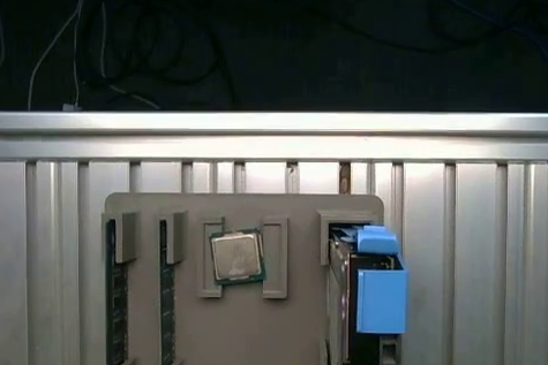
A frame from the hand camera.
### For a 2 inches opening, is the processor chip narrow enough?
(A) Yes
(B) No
A

